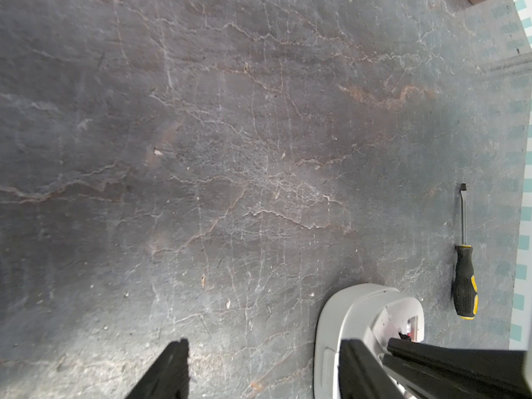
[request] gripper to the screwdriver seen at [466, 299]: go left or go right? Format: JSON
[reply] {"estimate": "right"}
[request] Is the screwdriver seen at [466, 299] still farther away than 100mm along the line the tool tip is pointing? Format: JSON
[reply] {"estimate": true}
